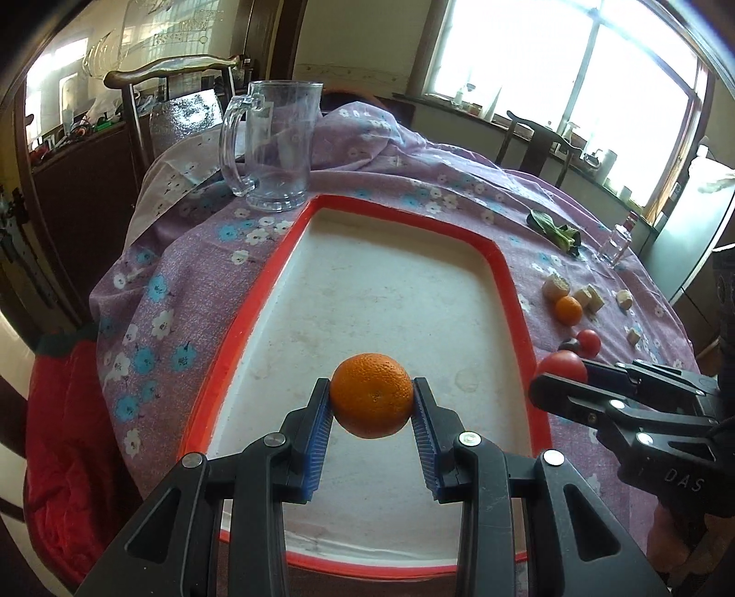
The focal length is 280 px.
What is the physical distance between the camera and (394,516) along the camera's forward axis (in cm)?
12.7

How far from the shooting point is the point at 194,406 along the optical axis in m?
0.12

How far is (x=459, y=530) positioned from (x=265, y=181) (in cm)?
35.5

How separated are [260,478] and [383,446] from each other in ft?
0.35

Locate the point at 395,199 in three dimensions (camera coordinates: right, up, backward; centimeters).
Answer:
(3.2, 15.8, -36.8)

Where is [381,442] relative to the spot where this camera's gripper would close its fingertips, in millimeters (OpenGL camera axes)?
(6, -41, -25)

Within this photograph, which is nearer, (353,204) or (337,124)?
(353,204)

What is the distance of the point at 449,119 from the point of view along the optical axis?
1.31 meters

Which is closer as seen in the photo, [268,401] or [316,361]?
[268,401]

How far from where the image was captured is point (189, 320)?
0.18 metres

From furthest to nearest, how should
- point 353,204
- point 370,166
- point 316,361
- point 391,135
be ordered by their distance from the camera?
point 391,135 → point 370,166 → point 353,204 → point 316,361

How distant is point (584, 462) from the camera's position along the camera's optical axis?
0.533 ft

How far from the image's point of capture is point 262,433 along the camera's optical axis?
14.4 cm

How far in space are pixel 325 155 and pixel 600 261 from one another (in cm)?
55.0

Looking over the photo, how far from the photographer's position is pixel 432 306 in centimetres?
24.0

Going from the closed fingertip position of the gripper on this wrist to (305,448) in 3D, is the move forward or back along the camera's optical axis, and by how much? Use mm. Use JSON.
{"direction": "back", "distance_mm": 55}

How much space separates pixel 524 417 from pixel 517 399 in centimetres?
1.7

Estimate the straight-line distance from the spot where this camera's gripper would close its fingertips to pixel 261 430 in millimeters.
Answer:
73

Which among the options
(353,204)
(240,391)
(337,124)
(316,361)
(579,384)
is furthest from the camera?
(337,124)

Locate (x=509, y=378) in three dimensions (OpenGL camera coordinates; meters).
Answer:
(0.110, -0.051, -0.203)

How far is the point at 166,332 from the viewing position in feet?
0.60

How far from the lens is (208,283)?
21.0 cm

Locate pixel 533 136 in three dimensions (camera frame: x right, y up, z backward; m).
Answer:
(0.861, 0.952, -1.106)

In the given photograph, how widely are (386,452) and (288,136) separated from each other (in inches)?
11.79

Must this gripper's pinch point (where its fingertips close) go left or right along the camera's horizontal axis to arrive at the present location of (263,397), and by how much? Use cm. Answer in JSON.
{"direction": "left", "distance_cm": 6.6}
